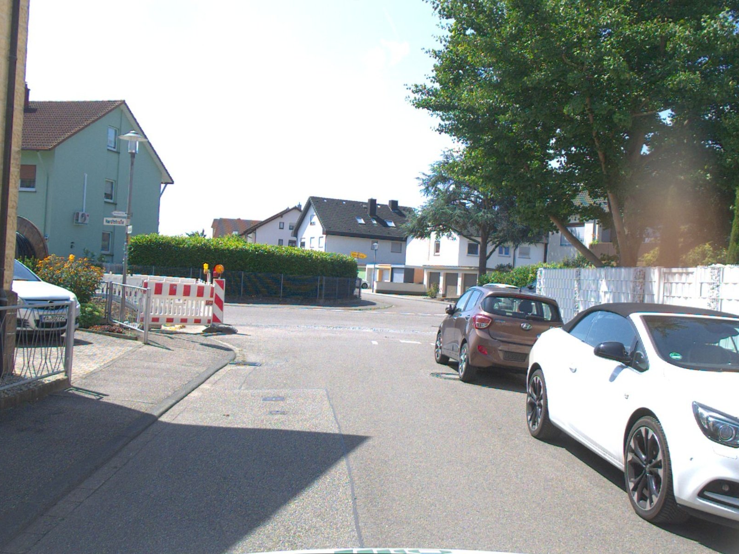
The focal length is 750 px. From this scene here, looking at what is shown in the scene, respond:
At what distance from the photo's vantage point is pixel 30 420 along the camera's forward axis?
22.6 feet

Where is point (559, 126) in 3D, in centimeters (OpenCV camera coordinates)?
(379, -286, 1499)

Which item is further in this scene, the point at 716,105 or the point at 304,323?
the point at 304,323

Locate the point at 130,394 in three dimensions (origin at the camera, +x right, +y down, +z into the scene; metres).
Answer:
(-2.76, 1.30, 8.57)

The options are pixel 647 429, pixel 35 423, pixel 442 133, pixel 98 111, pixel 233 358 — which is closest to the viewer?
pixel 647 429

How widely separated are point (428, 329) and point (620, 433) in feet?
56.3

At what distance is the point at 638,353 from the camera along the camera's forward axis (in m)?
5.82

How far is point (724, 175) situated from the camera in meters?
13.7

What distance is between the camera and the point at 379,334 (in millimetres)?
20020

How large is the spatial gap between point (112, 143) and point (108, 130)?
3.51ft

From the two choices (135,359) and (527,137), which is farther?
(527,137)

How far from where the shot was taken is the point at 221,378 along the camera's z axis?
10997 millimetres

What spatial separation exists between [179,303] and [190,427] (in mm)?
13468

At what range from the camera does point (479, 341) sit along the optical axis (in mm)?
11640

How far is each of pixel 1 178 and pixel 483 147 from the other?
1102 centimetres

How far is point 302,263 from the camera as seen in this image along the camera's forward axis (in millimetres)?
35448

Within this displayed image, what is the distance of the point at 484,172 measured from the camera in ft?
54.1

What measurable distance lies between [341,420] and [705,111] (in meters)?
11.6

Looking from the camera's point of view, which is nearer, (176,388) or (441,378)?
(176,388)

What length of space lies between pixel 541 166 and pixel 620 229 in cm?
227

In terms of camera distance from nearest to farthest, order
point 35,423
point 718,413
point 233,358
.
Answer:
point 718,413 < point 35,423 < point 233,358

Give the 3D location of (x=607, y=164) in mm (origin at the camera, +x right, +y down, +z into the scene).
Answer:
(4814, -2176, 15197)

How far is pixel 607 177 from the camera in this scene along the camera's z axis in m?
15.2
